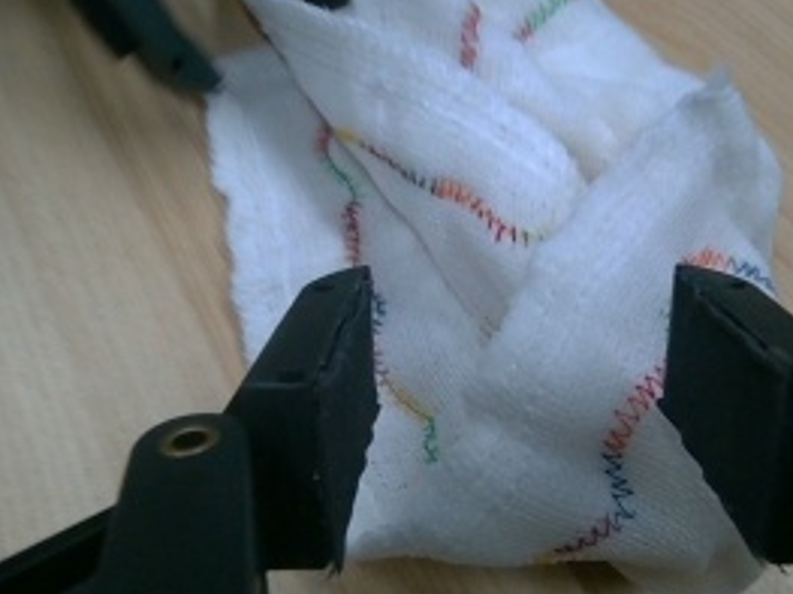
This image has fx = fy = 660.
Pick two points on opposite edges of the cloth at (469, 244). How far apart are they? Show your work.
True size ≈ 12.2 cm
Edge pixels: (230, 232), (766, 261)
Size in pixels = √((766 - 230)² + (261 - 232)²) = 537 px
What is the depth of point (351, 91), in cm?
15.1
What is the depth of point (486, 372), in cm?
10.6
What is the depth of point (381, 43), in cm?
14.6
